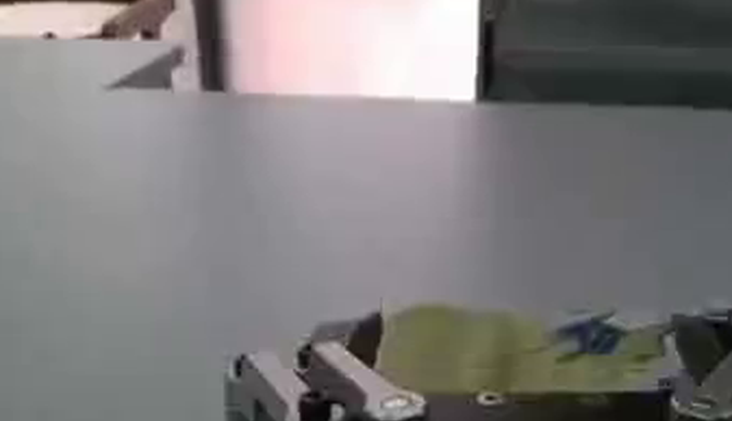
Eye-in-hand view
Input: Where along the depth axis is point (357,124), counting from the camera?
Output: Point (357,124) sits about 59.1 cm away.
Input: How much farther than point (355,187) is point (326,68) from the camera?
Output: 134.0 cm, approximately.
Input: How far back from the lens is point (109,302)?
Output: Around 36.4 cm.
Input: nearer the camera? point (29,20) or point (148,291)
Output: Pretty sure it's point (148,291).
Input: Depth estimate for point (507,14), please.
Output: The depth is 135.7 cm.
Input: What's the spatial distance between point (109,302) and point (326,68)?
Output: It's about 150.7 cm.
